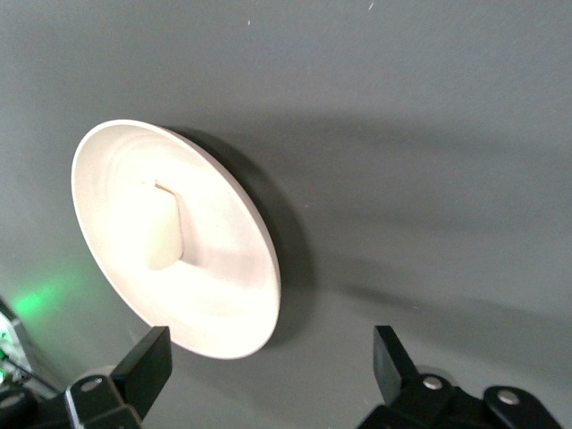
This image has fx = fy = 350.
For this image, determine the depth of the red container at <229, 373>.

can't see any red container

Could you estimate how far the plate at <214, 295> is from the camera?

0.28 m

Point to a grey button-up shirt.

no grey button-up shirt in this image

